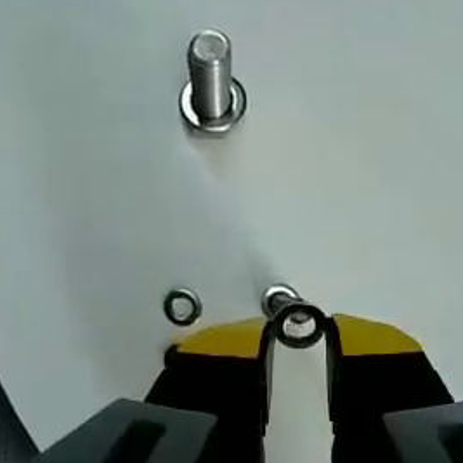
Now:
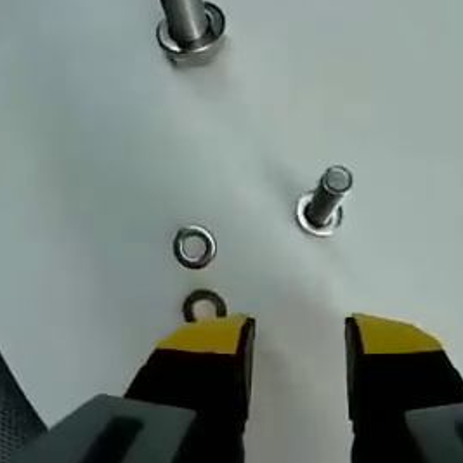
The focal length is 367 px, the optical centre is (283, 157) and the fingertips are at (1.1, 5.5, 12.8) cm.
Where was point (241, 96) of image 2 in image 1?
[244, 179]
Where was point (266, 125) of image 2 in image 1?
[262, 212]
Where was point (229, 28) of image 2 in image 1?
[248, 105]
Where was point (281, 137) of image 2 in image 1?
[273, 227]
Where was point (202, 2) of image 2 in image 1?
[228, 83]
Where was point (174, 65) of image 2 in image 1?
[189, 129]
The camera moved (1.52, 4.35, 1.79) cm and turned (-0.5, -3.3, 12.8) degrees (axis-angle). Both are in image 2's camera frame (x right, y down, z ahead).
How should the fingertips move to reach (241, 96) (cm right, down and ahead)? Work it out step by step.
In image 1: (244, 179)
Lens distortion: small
Without the rotation = (244, 179) rotated by (0.5, 3.3, -12.8) degrees = (271, 181)
Disparity in y = 181 − 96 = 85 px
Pixels from centre = 181 − 157 = 24 px
Depth = (focal length × move down − pixels from centre × move ahead) ÷ disparity = (367 × 4.35 − 24 × 1.79) ÷ 85 = (1596.45 − 42.96) ÷ 85 = 1553.49 ÷ 85 = 18.3 cm
Right of the camera = (x − centre x) × depth ÷ focal length = (241 − 283) × 18.3 ÷ 367 = -2.1 cm
Down from the camera = (y − centre y) × depth ÷ focal length = (96 − 157) × 18.3 ÷ 367 = -3.0 cm
From the fingertips = (right, down, depth) − fingertips = (-2.1, -3.0, 18.3) − (1.1, 5.5, 12.8) = (-3.2, -8.5, 5.5) cm
Between the fingers? no
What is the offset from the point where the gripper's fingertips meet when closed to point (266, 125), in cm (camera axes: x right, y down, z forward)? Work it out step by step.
In image 1: (262, 212)
Lens distortion: small
Without the rotation = (262, 212) rotated by (0.5, 3.3, -12.8) degrees = (295, 210)
Disparity in y = 210 − 125 = 85 px
Pixels from centre = 210 − 157 = 53 px
Depth = (focal length × move down − pixels from centre × move ahead) ÷ disparity = (367 × 4.35 − 53 × 1.79) ÷ 85 = (1596.45 − 94.87) ÷ 85 = 1501.58 ÷ 85 = 17.7 cm
Right of the camera = (x − centre x) × depth ÷ focal length = (266 − 283) × 17.7 ÷ 367 = -0.8 cm
Down from the camera = (y − centre y) × depth ÷ focal length = (125 − 157) × 17.7 ÷ 367 = -1.5 cm
From the fingertips = (right, down, depth) − fingertips = (-0.8, -1.5, 17.7) − (1.1, 5.5, 12.8) = (-1.9, -7.0, 4.9) cm
Between the fingers? no
